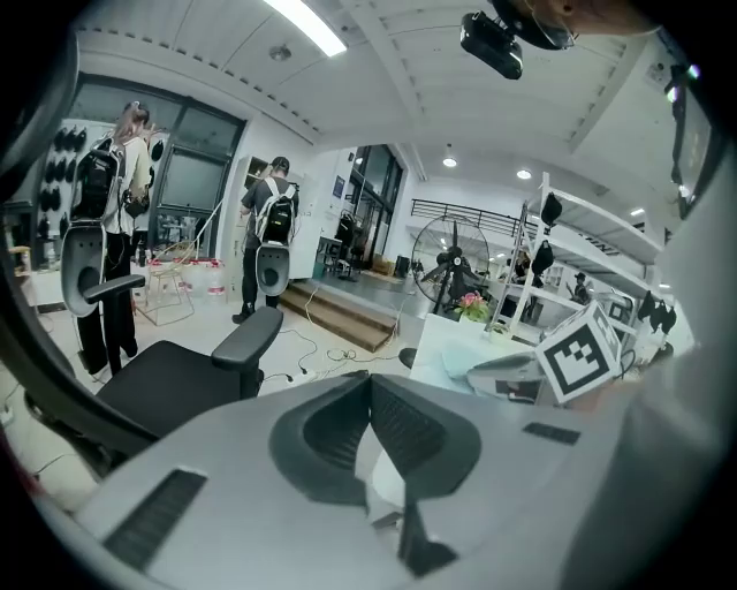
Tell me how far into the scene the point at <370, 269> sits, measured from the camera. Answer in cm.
Close to 619.3 cm.
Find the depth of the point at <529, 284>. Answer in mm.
1053 mm, roughly.
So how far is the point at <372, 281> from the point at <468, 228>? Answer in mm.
The distance is about 2854 mm.
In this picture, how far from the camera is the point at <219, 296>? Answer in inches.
Its depth is about 65.9 in.
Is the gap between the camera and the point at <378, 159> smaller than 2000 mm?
No.
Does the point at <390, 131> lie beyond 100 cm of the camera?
Yes.
